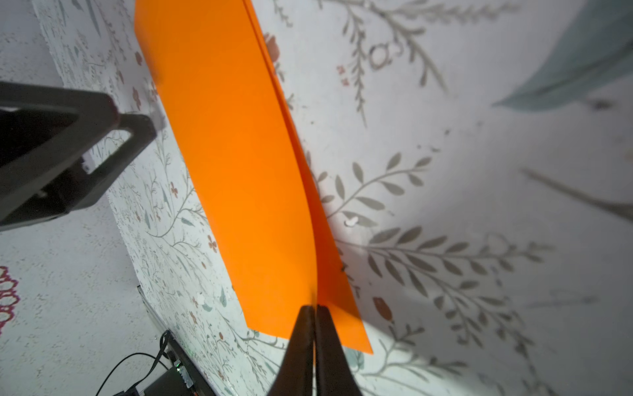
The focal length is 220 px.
Check: the thin bright orange paper sheet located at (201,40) lies to the left of the end effector?

Yes.

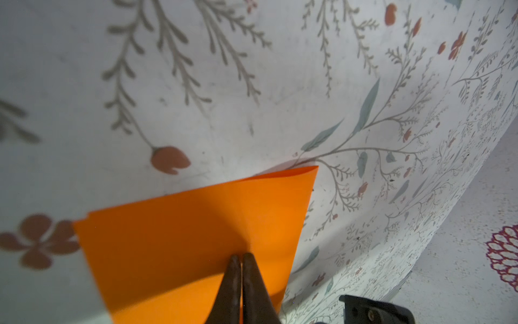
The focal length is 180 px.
Check: the thin bright orange paper sheet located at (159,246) lies to the left of the end effector?

Yes.

